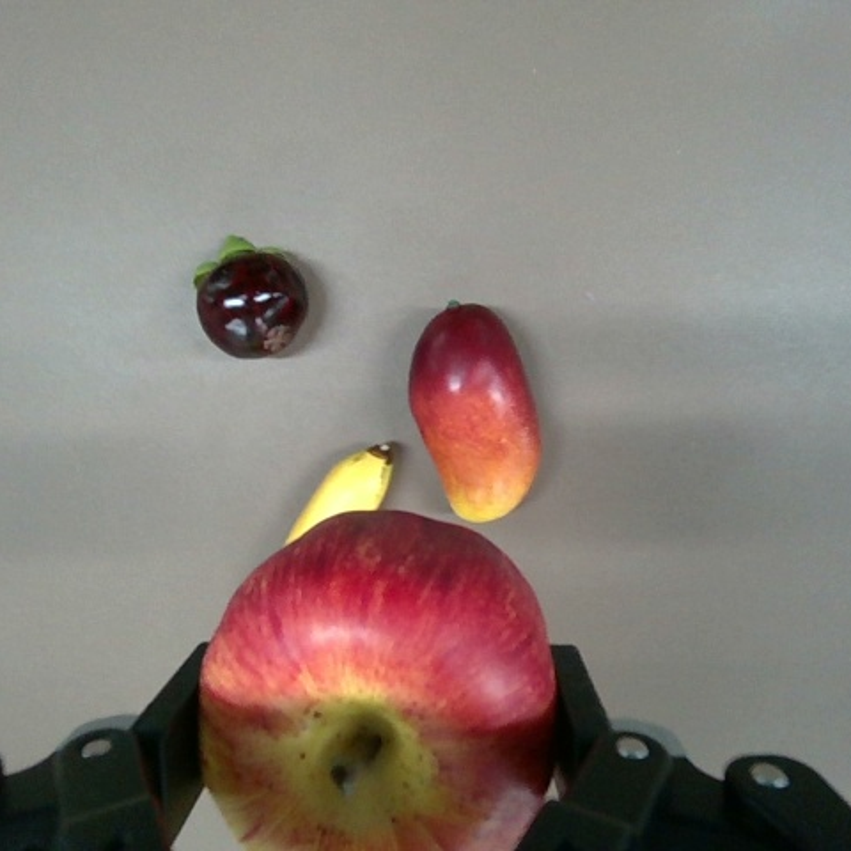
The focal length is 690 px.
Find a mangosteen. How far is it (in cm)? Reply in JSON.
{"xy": [250, 302], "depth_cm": 36.4}
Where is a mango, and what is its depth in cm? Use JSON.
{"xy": [476, 413], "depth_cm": 36.3}
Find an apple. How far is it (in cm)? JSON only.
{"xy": [380, 658], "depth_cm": 12.0}
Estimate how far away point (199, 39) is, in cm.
39.2
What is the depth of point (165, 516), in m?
0.436
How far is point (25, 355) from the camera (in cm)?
42.2
